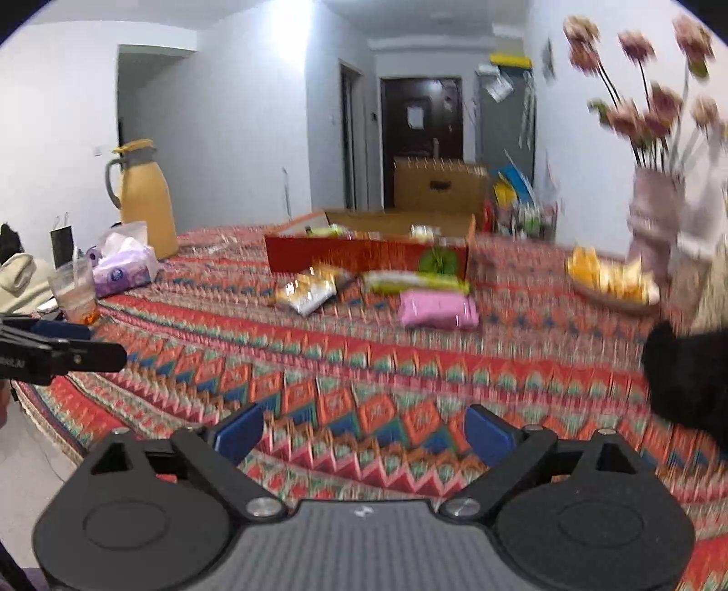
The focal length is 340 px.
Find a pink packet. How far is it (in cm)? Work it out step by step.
Location: (421, 308)
Edge pixels: (399, 307), (477, 312)
Size in pixels = √((477 − 399)² + (312 − 307)²) = 78 px
Real size ≈ 9.1 cm
Distance from the camera = focal length × real size / size in pixels = 340 × 9.1 / 78 = 39.7 cm
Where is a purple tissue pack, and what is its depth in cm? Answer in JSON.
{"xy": [122, 272], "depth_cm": 52.6}
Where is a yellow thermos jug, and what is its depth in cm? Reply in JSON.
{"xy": [142, 200], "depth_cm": 62.8}
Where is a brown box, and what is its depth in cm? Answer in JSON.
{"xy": [294, 251], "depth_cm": 52.9}
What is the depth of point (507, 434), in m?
0.10
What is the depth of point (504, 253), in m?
0.63
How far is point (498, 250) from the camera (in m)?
0.65
